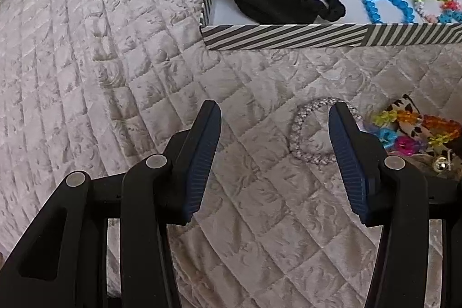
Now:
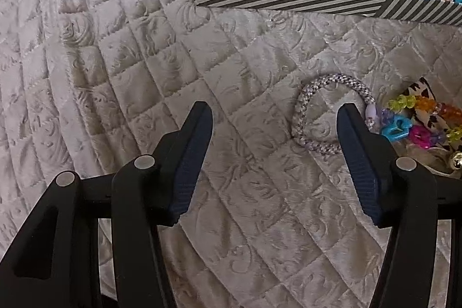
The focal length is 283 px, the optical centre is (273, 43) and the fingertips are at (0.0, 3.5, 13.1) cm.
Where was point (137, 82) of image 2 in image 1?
[163, 114]
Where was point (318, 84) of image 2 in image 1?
[311, 107]
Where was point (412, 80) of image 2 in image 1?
[397, 97]
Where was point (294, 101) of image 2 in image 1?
[291, 122]
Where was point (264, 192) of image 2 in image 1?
[268, 197]
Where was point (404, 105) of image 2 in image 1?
[387, 119]
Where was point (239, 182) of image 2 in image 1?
[247, 189]
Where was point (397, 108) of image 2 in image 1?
[381, 123]
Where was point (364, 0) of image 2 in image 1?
[348, 33]
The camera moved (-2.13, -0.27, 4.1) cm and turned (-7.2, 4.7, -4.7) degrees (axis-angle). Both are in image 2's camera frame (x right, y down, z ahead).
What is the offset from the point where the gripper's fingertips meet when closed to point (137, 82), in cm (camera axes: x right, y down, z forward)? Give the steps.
Match in image 1: (163, 114)
Lens distortion: too large to triangulate
Estimated depth ≈ 17.6 cm
Right of the camera ≈ -9.3 cm
Down from the camera ≈ 2.7 cm
Offset = (right, down, depth) − fingertips = (-9.3, 2.7, 17.6) − (0.0, 3.5, 13.1) = (-9.3, -0.8, 4.5) cm
Between the fingers? no
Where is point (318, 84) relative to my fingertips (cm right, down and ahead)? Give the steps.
Match in image 1: (311, 107)
Lens distortion: small
Corrected for the turn = (311, 107) rotated by (7.2, -4.7, 4.7) degrees = (283, 72)
Shift in x = 283 − 318 = -35 px
Pixels from centre = 283 − 273 = 10 px
Depth = (focal length × move right − pixels from centre × move ahead) ÷ shift = (283 × (-2.13) − 10 × 4.1) ÷ (-35) = (-602.79 − 41) ÷ (-35) = -643.79 ÷ (-35) = 18.4 cm
Right of the camera = (x − centre x) × depth ÷ focal length = (318 − 273) × 18.4 ÷ 283 = 2.9 cm
Down from the camera = (y − centre y) × depth ÷ focal length = (84 − 43) × 18.4 ÷ 283 = 2.7 cm
Offset = (right, down, depth) − fingertips = (2.9, 2.7, 18.4) − (0.0, 3.5, 13.1) = (2.9, -0.8, 5.3) cm
Between the fingers? no
